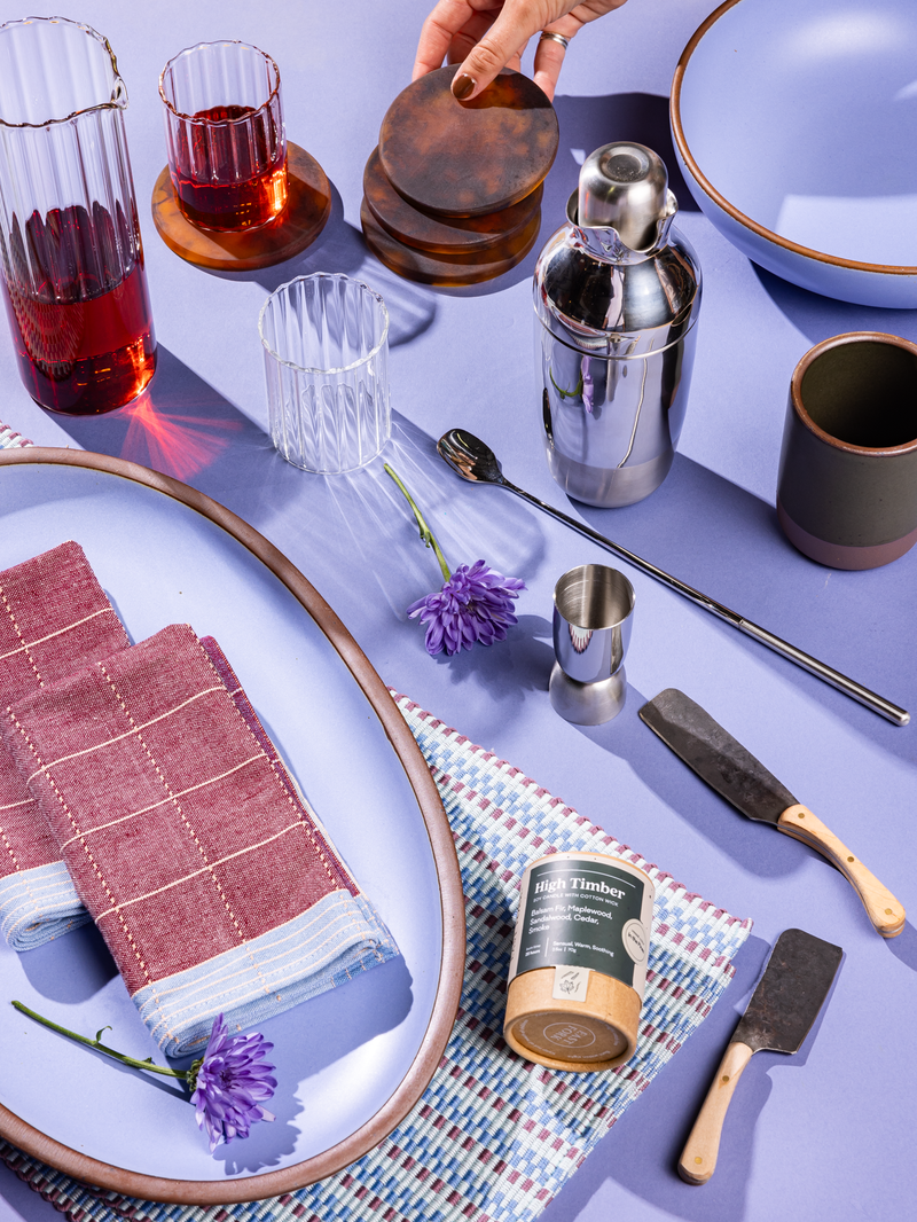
Input: Actual length of the candle tube container located at <579, 961>, please.
Output: 10.1 centimeters.
Input: closer one? the ribbed glass tumbler with red liquid located at <225, 134> / the candle tube container located at <579, 961>
Output: The candle tube container.
Input: width of the amber resin coaster located at <252, 240>?
Output: 10.5 centimeters.
Input: Between the amber resin coaster located at <252, 240> and the small cleaver style cheese knife located at <762, 796>, which is further from where the shot was taken?
Output: The amber resin coaster.
